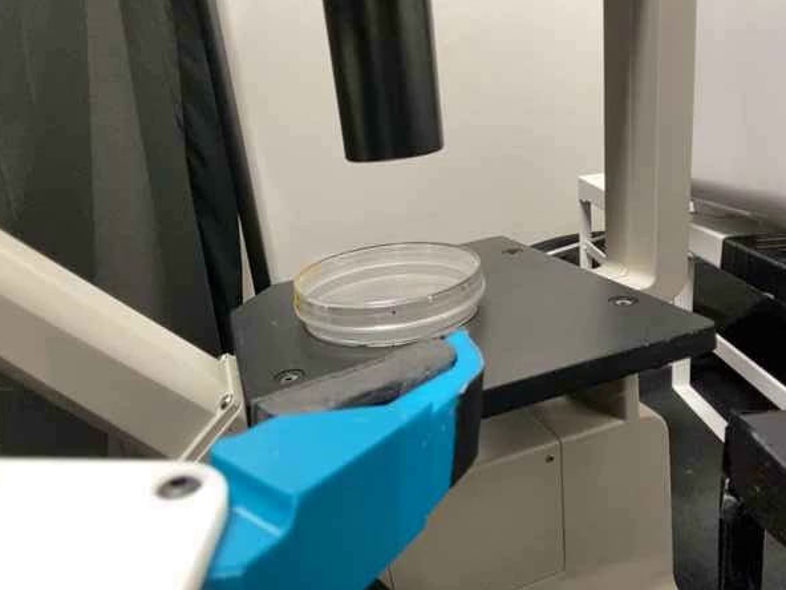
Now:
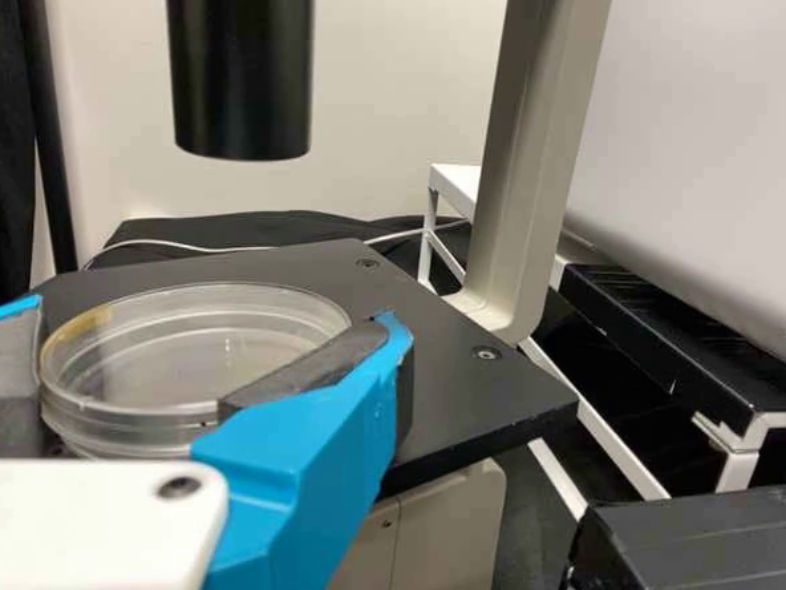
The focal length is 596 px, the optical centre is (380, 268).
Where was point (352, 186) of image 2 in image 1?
[513, 219]
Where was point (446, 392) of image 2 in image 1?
[584, 329]
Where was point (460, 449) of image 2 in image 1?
[595, 366]
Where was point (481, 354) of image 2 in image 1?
[618, 302]
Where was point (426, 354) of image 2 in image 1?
[567, 306]
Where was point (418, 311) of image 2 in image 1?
[559, 279]
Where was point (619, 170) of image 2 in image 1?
[764, 138]
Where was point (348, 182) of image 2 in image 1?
[508, 216]
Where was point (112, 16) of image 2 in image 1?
[290, 107]
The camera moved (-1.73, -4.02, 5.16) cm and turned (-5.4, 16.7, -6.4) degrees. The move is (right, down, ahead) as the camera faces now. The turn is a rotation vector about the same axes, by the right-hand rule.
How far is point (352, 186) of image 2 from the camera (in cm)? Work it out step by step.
Match in image 1: (513, 219)
Lens distortion: small
Corrected for the turn = (513, 219) rotated by (5.4, -16.7, 6.4) degrees = (346, 169)
Shift in y = 169 − 186 = -17 px
Pixels from centre = 169 − 268 = -99 px
Depth = (focal length × move down − pixels from centre × move ahead) / shift = (596 × (-4.02) − (-99) × 5.16) / (-17) = (-2395.92 − (-510.84)) / (-17) = -1885.08 / (-17) = 110.9 cm
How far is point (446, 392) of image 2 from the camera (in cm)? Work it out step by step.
Match in image 1: (584, 329)
Lens distortion: small
Corrected for the turn = (584, 329) rotated by (5.4, -16.7, 6.4) degrees = (398, 282)
Shift in y = 282 − 392 = -110 px
Pixels from centre = 282 − 268 = 14 px
Depth = (focal length × move down − pixels from centre × move ahead) / shift = (596 × (-4.02) − 14 × 5.16) / (-110) = (-2395.92 − 72.24) / (-110) = -2468.16 / (-110) = 22.4 cm
